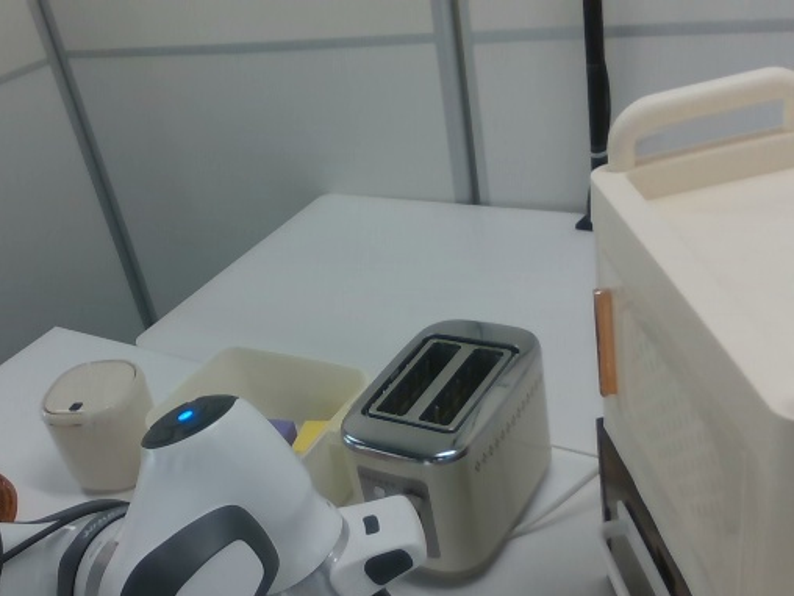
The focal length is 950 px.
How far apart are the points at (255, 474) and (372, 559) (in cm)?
10.7
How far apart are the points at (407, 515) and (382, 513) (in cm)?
1.9
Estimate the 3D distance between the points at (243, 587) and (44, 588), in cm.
15.1
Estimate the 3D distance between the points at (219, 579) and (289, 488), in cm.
8.0
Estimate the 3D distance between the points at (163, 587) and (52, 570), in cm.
11.8
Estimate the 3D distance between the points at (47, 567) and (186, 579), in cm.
13.1
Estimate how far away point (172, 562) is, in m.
0.572
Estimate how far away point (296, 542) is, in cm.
63.3
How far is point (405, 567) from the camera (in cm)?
65.4
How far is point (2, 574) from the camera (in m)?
0.627
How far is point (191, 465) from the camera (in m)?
0.595
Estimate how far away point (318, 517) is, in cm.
64.7
